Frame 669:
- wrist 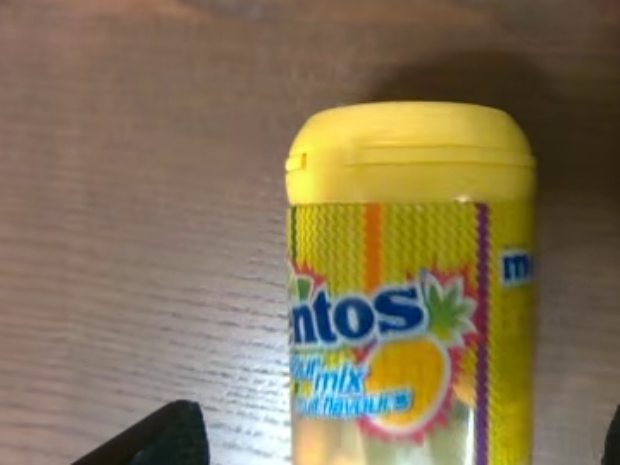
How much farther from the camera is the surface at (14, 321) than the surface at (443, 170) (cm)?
8.9

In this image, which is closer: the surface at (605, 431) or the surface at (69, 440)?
surface at (605, 431)

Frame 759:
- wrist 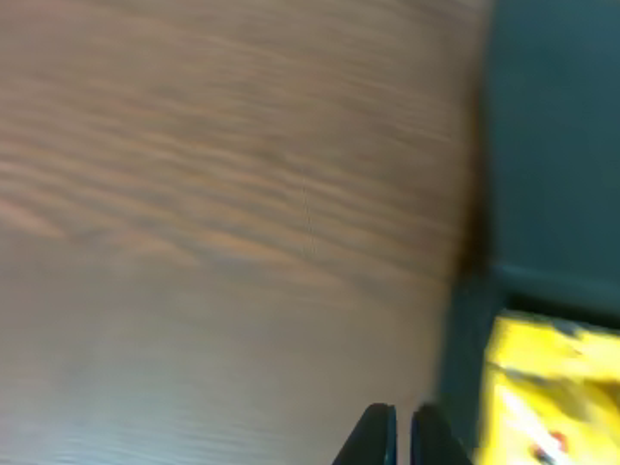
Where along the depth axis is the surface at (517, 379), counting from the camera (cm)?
25.5

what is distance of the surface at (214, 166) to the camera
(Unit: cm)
34.1

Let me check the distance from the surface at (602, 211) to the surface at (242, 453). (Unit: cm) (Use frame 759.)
23.4

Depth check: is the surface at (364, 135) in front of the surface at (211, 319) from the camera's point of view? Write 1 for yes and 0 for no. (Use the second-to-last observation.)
1

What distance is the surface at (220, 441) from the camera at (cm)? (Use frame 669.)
17.6

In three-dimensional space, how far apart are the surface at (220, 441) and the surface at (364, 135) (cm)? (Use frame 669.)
11.3

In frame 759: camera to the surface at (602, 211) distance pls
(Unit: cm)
28.2

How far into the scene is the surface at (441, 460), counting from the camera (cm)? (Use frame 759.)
7.0

